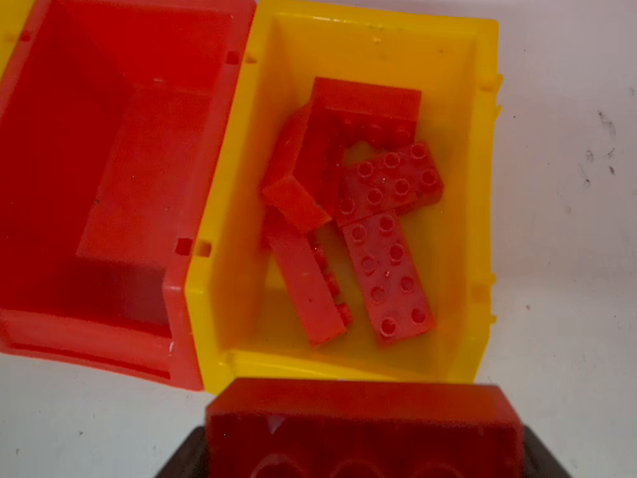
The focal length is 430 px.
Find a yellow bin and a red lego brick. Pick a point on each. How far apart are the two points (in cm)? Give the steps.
Yellow bin: at (431, 54), depth ≈ 21.7 cm
Red lego brick: at (368, 477), depth ≈ 8.0 cm
Difference across the image ≈ 12.7 cm
Depth difference = 21.7 - 8.0 = 13.7 cm
Total distance = sqrt(difference across the image^2 + depth difference^2) = sqrt(12.7^2 + 13.7^2) = 18.7 cm
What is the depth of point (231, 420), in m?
0.085
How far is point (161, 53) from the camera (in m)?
0.256
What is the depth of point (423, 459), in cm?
7.9
